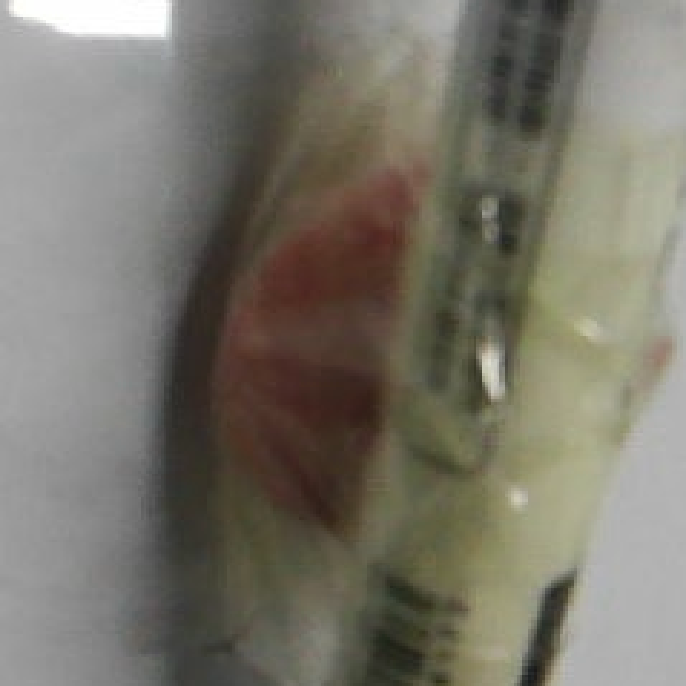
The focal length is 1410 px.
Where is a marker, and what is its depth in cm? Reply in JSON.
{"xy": [578, 87], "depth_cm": 7.1}
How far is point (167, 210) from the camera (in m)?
0.09
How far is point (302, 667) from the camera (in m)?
0.10
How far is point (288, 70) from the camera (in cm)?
8.9
